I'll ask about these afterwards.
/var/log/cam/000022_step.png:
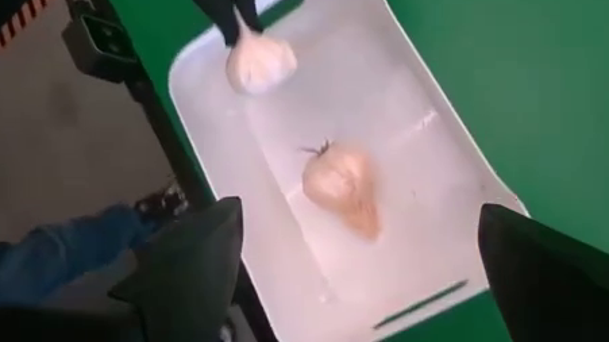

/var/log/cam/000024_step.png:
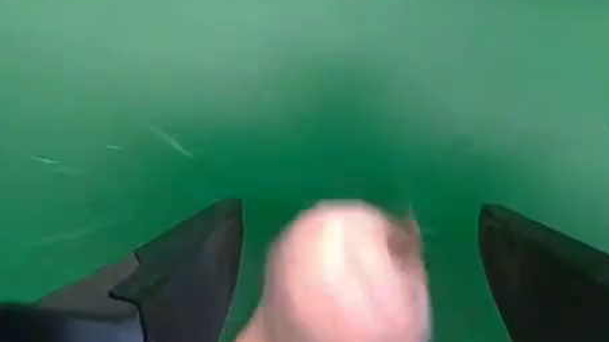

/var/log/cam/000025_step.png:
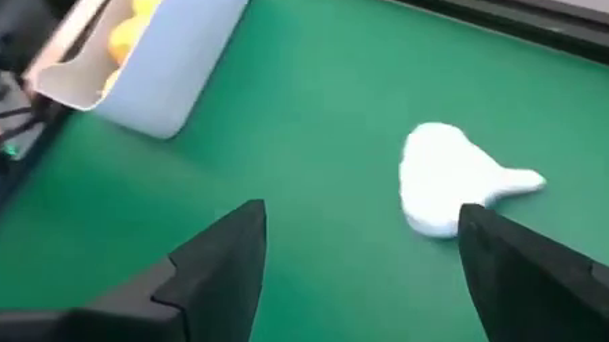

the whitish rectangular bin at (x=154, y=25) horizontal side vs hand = Left
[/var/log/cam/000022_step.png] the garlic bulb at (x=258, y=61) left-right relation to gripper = Left
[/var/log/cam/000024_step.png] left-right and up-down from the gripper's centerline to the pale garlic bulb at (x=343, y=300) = Left 0.6 centimetres and down 1.3 centimetres
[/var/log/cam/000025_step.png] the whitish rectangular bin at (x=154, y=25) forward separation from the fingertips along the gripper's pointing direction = 26.1 centimetres
